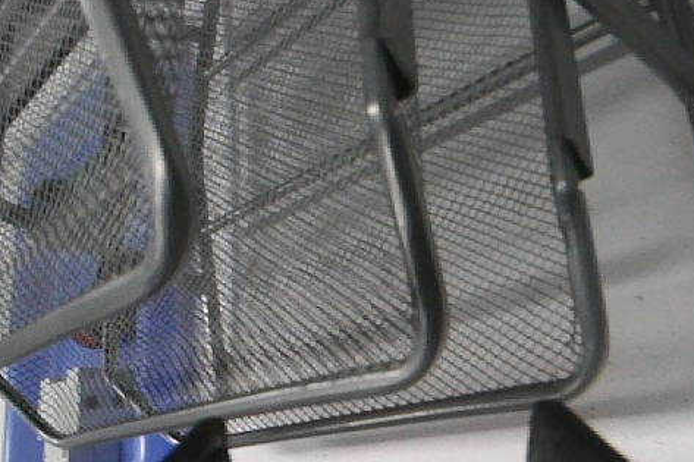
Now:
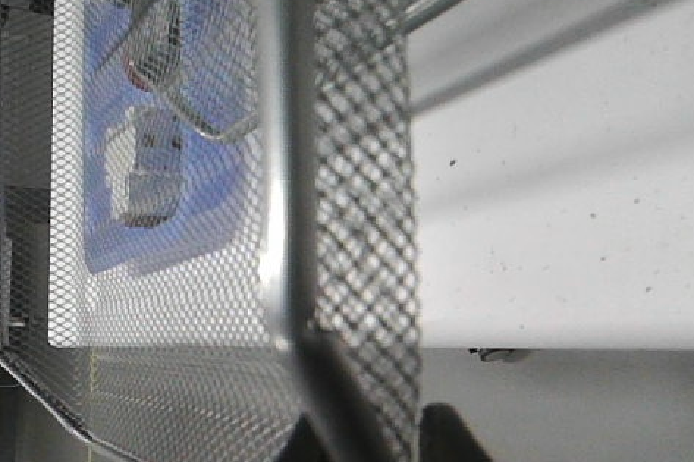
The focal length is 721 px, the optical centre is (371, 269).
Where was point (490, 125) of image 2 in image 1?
out of view
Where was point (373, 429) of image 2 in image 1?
on the gripper
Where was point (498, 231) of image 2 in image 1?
out of view
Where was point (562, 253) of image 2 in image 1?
out of view
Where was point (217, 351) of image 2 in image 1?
out of view
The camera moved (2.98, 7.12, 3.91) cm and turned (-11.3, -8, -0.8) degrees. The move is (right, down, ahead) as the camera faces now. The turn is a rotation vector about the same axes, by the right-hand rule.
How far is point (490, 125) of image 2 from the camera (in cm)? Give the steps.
In image 1: out of view, so can't triangulate
Depth: about 24.0 cm
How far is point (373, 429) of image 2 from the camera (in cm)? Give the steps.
In image 1: it moves with the camera, so can't triangulate
Depth: about 7.3 cm
